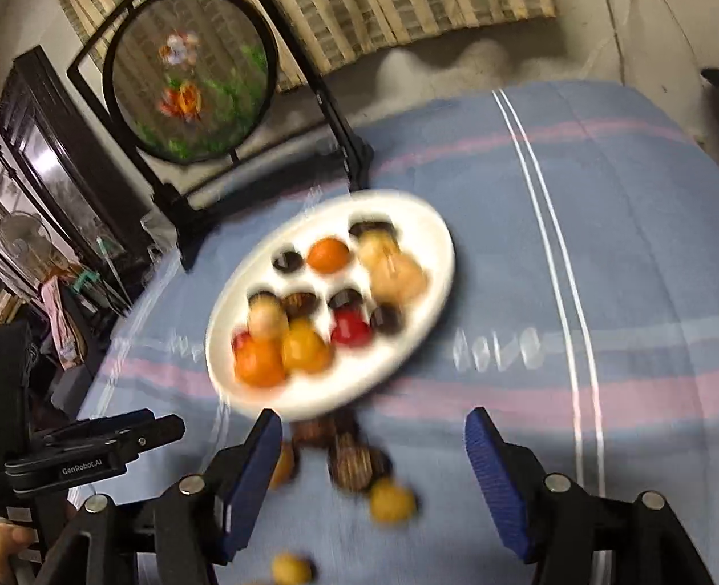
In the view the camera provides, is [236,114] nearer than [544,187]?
No

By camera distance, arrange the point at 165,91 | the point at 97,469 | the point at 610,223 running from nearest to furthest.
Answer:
1. the point at 97,469
2. the point at 610,223
3. the point at 165,91

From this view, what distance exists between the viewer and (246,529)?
0.072m

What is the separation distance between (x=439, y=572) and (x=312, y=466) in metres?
0.121

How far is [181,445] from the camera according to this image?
12.03 inches

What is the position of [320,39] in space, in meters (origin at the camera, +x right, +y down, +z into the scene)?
(-0.112, -0.679, 0.757)

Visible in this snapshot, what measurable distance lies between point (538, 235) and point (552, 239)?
1.4cm

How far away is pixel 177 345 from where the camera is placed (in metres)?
0.417

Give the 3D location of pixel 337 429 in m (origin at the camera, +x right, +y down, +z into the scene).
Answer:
(-0.015, 0.089, 0.218)

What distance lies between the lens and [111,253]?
1495 mm

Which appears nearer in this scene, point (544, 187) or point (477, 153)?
point (544, 187)

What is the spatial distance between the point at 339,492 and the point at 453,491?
0.264 feet

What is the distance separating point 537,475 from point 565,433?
0.411 ft

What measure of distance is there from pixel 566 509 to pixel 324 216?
0.382 metres

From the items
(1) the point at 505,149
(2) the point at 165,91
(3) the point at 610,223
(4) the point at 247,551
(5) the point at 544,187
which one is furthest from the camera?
(2) the point at 165,91

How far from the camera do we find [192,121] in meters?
0.446

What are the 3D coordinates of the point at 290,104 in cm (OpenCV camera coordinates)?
(-23.6, -63.8, 105.2)

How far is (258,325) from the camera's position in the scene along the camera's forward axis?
296 millimetres

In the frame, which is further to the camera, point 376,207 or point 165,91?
point 165,91

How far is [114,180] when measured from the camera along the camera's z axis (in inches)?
51.87

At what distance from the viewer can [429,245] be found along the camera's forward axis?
301 millimetres

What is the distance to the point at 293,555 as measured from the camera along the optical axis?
0.599ft

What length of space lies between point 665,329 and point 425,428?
0.179 m
